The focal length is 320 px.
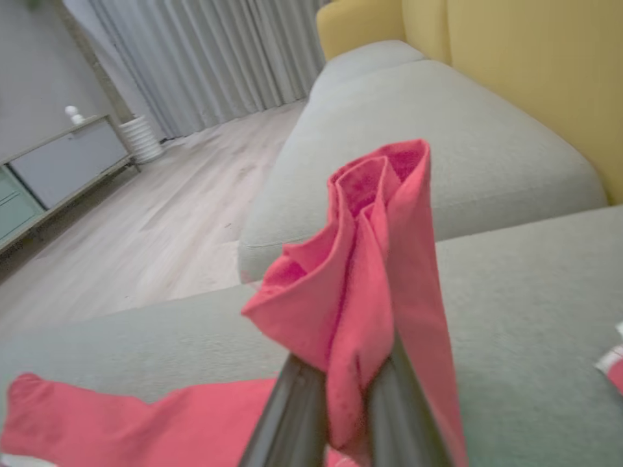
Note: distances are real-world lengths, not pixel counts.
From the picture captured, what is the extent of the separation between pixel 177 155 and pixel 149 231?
1.521m

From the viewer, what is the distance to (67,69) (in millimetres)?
2810

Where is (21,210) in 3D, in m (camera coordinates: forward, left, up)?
(1.923, 1.629, 0.127)

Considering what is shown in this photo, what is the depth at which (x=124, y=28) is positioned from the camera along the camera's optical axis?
10.854ft

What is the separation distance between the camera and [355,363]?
0.067 metres

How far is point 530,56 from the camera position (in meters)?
0.584

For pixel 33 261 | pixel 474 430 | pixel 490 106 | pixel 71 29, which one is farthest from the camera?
pixel 71 29

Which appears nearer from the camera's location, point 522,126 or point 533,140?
point 533,140

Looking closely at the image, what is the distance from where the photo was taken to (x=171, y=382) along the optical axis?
254 millimetres

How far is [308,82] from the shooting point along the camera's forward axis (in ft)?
11.001

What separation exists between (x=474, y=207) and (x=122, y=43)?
4.045 meters

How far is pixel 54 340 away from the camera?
1.302 feet

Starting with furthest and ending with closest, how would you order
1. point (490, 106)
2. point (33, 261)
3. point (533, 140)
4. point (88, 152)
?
point (88, 152)
point (33, 261)
point (490, 106)
point (533, 140)

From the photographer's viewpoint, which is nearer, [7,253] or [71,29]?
[7,253]

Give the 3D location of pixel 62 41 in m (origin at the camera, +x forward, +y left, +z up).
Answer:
(2.822, 2.021, 1.564)

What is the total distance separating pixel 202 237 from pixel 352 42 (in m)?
1.835

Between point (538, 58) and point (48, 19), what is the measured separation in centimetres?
358.6

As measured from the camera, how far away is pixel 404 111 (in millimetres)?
695

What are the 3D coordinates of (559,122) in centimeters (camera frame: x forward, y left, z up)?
(50.8, -42.0, 19.1)

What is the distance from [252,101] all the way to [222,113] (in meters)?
0.358

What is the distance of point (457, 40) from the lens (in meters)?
1.092

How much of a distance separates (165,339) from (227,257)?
0.887 meters

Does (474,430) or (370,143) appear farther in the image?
(370,143)
